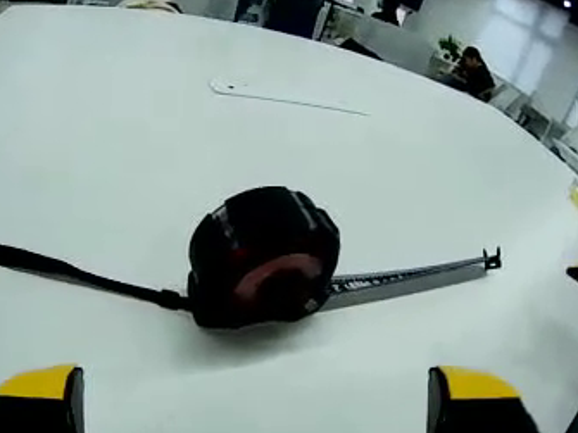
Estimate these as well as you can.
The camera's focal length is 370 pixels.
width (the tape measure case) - 85 millimeters
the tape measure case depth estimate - 178 millimeters
